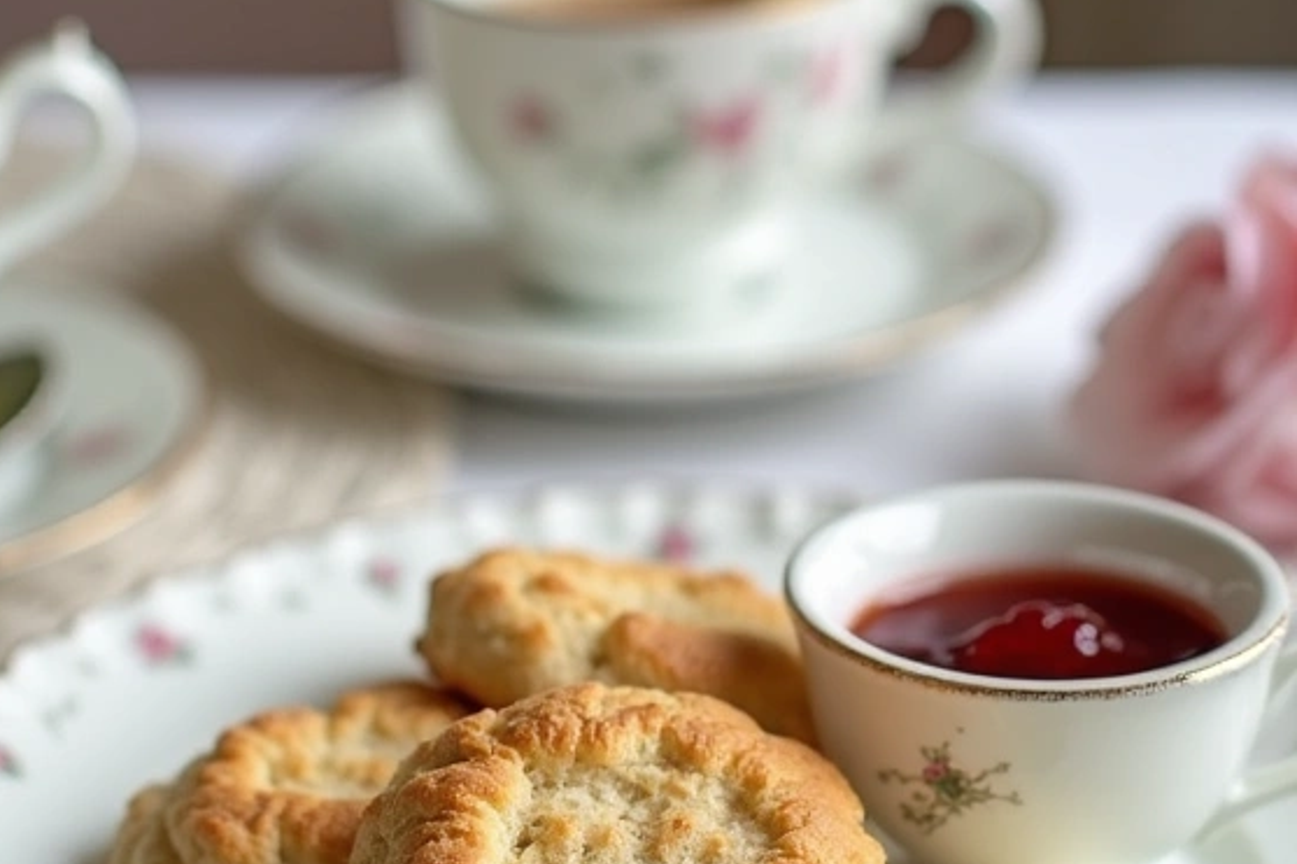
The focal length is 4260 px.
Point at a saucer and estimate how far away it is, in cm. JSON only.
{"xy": [485, 334], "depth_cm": 74.6}
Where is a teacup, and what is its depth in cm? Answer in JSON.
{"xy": [678, 54], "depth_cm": 73.6}
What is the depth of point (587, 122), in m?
0.74
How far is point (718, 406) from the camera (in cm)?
73.9
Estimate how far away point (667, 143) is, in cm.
74.1
